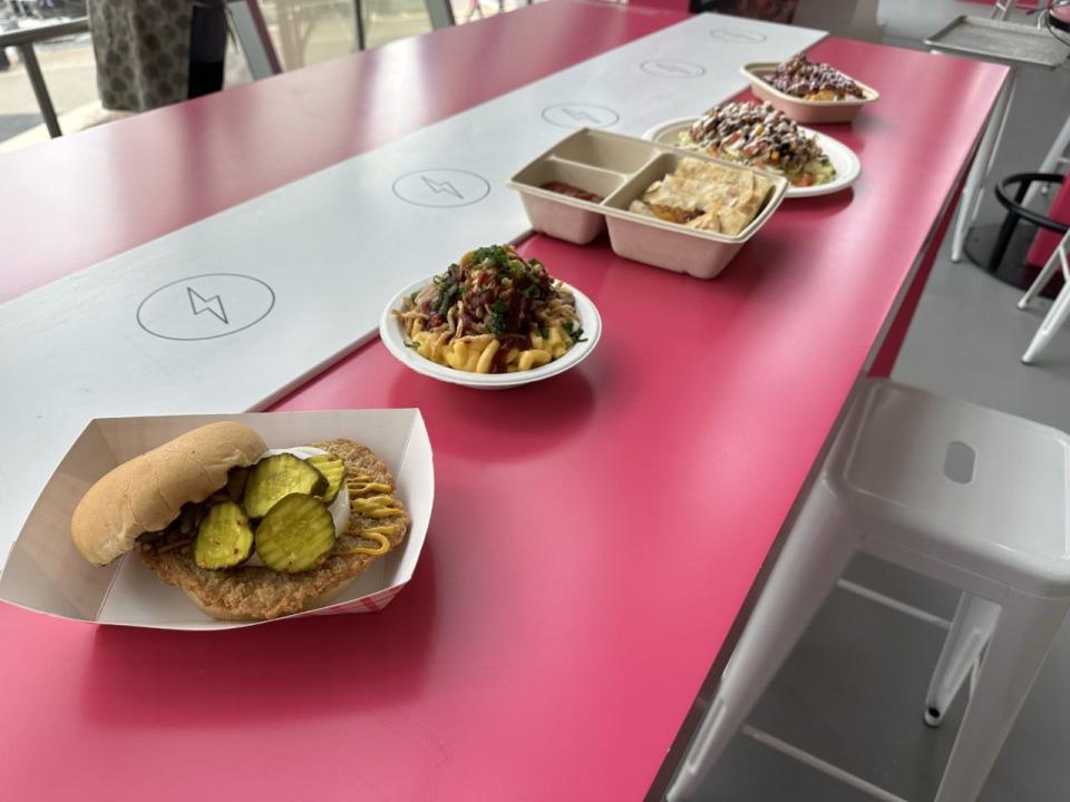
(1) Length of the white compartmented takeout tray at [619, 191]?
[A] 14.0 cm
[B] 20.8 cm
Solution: B
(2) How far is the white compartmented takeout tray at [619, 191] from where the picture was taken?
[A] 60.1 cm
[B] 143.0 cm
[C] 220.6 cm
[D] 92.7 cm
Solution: D
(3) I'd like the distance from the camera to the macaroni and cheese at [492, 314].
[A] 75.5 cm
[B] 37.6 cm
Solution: A
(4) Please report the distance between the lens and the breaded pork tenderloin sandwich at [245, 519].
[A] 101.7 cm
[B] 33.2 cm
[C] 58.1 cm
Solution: C
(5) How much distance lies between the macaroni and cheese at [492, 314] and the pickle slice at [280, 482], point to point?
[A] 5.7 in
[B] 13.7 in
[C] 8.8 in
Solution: C
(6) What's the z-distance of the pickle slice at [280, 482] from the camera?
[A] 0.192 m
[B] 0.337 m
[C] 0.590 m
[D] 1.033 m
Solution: C
